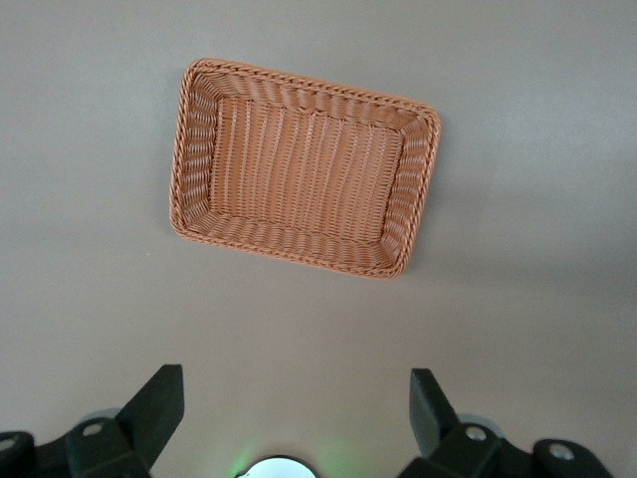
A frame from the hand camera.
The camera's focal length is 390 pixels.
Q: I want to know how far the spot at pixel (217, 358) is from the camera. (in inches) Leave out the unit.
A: 26.0
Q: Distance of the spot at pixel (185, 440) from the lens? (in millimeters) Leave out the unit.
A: 703
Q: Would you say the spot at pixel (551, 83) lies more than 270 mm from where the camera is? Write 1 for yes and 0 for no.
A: 1
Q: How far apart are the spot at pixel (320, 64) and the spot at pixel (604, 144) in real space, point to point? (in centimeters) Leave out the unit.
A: 42.8
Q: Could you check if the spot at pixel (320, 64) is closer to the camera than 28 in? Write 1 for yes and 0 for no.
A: 1
